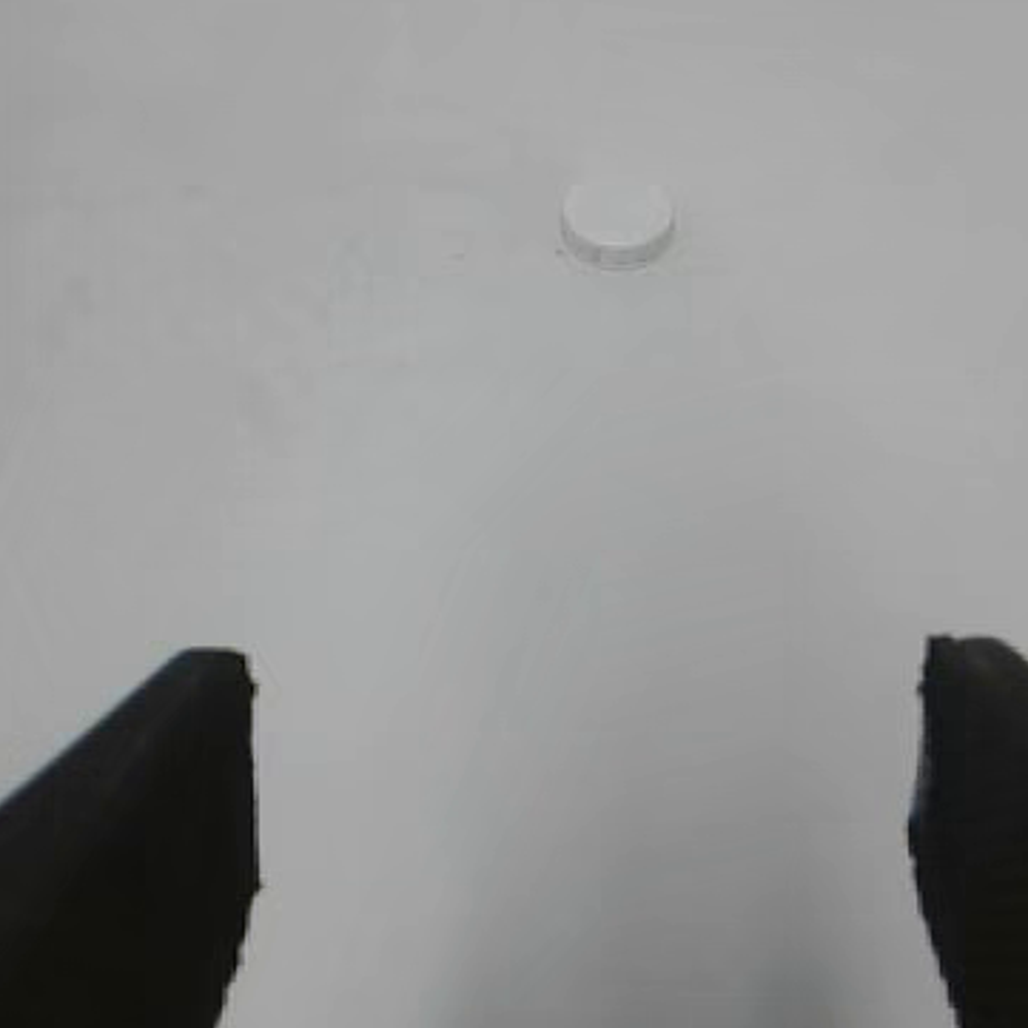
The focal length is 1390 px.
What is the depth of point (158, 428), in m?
0.41
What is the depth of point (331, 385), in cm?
41.7
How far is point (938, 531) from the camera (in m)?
0.39
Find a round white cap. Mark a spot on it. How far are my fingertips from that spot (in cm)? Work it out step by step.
Where the fingertips would meet: pixel (593, 744), depth ≈ 12.1 cm
Round white cap: pixel (616, 220), depth ≈ 45.9 cm
Forward = object depth - fingertip depth = 45.9 - 12.1 = 33.8 cm
Right of the fingertips ≈ 0.4 cm
Down from the fingertips ≈ -10.1 cm
Distance = √(forward² + right² + down²) = √(33.8² + 0.4² + (-10.1)²) = 35.3 cm
